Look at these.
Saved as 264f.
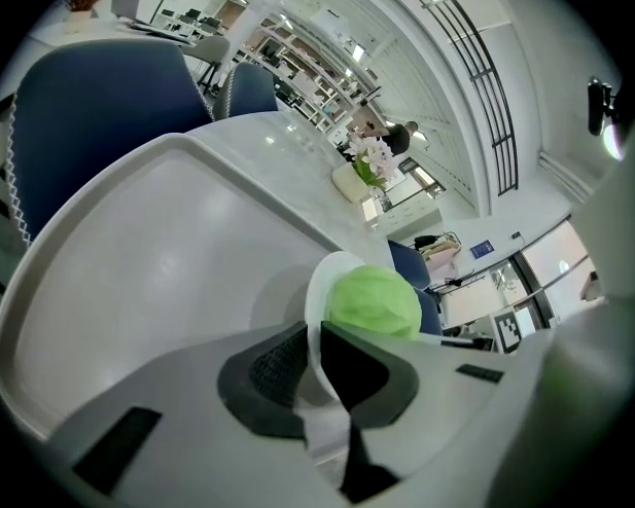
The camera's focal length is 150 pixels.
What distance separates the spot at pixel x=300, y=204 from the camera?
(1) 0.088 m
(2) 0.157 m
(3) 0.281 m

3

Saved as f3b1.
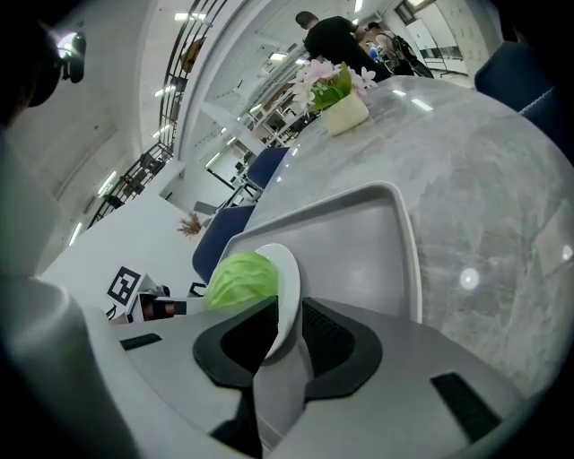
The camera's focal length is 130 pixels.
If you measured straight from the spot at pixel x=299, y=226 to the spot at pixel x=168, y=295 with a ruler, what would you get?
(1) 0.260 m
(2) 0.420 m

1

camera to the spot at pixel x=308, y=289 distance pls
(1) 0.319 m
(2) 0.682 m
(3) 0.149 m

3

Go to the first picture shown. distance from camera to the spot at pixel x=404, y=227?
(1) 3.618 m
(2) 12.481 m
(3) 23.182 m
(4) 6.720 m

1

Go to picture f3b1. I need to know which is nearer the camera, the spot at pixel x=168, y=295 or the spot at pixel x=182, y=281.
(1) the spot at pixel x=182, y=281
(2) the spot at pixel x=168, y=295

2

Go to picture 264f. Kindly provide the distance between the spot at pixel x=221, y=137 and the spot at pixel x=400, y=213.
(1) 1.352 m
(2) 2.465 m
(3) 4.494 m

3

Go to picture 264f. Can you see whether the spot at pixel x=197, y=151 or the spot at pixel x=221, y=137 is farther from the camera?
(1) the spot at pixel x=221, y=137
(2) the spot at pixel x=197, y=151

1

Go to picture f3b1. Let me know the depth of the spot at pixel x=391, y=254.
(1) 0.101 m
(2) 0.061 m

1

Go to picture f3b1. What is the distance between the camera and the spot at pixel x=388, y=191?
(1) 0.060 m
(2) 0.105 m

2

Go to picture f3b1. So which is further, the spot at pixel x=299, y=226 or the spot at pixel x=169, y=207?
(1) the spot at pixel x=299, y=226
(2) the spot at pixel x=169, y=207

2

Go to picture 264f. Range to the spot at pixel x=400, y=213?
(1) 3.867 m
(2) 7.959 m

1

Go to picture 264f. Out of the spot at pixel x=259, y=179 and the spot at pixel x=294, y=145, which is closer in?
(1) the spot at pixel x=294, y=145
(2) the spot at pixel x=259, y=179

2

